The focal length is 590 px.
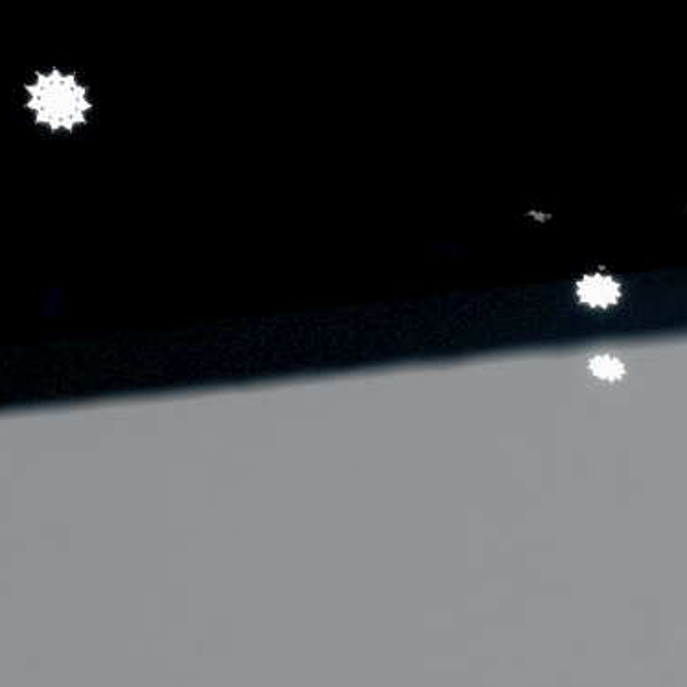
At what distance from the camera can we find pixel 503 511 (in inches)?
101

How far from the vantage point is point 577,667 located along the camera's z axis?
212 cm

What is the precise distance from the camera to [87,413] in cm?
305

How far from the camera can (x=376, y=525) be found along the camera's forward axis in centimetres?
254

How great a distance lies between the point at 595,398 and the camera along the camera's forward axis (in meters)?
2.98

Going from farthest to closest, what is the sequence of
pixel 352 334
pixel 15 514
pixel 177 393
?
1. pixel 352 334
2. pixel 177 393
3. pixel 15 514

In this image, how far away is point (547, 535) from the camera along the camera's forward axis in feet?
8.17

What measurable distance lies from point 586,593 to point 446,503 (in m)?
0.64

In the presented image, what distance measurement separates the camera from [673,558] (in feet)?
7.90

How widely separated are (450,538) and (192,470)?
124 cm

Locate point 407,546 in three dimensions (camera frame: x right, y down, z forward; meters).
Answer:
(0.27, 0.87, 2.47)

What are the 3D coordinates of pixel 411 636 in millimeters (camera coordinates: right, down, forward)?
(261, 1141, 2218)

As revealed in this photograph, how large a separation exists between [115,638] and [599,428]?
2348 millimetres

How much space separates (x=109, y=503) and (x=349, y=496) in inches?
44.5

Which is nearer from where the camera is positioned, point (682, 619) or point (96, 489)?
point (682, 619)

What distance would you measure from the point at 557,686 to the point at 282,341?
210 centimetres

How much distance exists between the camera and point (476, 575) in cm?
238

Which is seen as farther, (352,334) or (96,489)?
(352,334)

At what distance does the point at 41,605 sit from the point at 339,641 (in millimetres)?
1273

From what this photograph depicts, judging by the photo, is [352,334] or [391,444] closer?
[391,444]

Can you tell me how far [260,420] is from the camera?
2986 mm

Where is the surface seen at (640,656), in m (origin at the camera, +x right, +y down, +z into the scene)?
(1.08, 1.15, 2.14)

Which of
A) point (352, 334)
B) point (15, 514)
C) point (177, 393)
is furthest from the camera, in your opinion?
point (352, 334)
